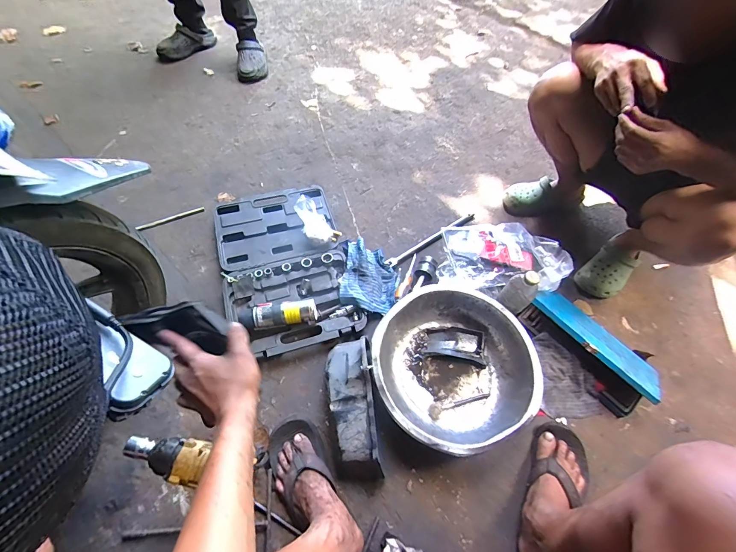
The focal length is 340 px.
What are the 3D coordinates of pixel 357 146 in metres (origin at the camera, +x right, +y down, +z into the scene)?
(-0.039, -0.484, 1.257)

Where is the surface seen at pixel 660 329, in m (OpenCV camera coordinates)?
(0.801, 0.146, 0.919)

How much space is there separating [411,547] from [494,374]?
0.40 m

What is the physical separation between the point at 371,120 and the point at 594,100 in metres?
0.86

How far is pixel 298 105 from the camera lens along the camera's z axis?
1.36m

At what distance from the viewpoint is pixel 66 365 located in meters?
0.11

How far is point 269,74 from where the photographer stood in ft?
4.81

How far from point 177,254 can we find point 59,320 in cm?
96.1

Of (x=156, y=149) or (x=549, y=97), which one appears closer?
(x=549, y=97)

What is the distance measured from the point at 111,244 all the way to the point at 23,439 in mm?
591

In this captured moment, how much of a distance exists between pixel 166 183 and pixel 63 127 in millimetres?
497

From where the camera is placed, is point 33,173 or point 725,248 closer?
point 33,173

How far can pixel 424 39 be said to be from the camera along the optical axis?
1752 mm

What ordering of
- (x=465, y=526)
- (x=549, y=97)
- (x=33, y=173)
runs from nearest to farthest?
1. (x=33, y=173)
2. (x=465, y=526)
3. (x=549, y=97)

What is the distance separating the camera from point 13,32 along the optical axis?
1.48 metres

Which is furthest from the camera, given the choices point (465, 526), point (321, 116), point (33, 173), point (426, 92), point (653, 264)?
point (426, 92)

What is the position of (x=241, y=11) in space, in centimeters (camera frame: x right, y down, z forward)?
(-49.9, -104.4, 132.6)

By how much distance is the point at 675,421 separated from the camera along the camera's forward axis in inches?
31.30

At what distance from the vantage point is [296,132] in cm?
126.7

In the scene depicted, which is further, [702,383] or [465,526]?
[702,383]

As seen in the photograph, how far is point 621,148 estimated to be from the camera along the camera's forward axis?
1.960 ft

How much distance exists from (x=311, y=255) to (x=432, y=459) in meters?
0.58

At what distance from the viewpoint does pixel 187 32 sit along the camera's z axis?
1461 millimetres
